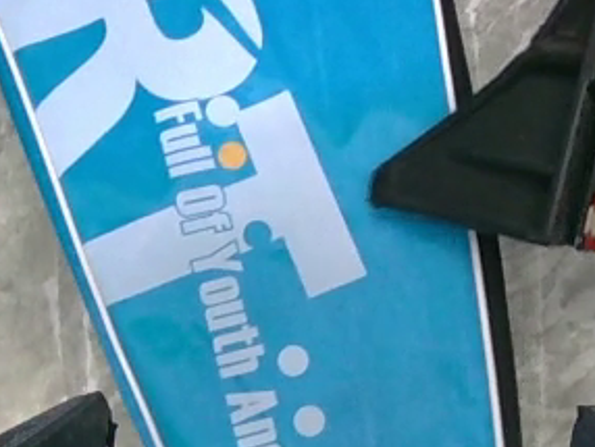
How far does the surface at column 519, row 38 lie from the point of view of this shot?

The surface at column 519, row 38 sits about 43.1 centimeters away.

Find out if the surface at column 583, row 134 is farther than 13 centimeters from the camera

yep

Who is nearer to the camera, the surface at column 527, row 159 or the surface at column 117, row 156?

The nearer one is the surface at column 527, row 159.

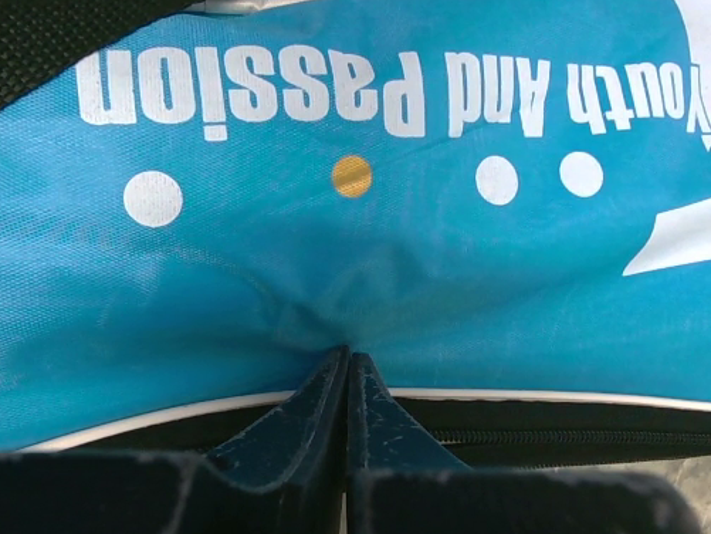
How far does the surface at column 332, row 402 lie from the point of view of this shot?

The surface at column 332, row 402 sits about 10.7 centimeters away.

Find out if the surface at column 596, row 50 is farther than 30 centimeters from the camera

nope

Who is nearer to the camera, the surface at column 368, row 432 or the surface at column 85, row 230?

The nearer one is the surface at column 368, row 432.

